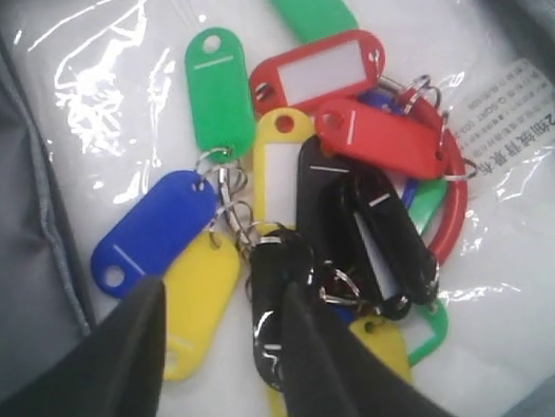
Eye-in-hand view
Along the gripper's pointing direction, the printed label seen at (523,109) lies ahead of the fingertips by 7.4 cm.
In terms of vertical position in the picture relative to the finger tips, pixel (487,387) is further down.
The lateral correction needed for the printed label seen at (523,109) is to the right.
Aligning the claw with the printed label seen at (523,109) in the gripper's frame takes 10.3 cm to the right and 3.2 cm up.
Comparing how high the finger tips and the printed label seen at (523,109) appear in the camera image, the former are lower.
